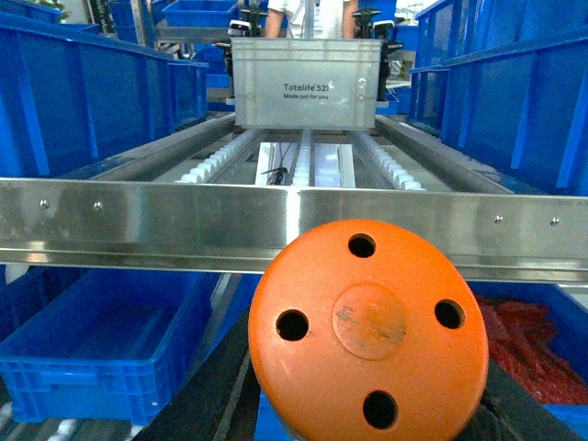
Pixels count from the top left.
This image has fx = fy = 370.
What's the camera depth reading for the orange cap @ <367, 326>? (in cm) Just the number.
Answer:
6.5
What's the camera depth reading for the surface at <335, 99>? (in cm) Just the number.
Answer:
96.3
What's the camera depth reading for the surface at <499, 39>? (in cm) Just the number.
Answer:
75.0
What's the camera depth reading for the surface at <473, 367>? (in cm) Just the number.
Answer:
6.4
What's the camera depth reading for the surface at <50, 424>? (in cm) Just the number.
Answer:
73.6
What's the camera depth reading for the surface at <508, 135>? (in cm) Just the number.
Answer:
50.8
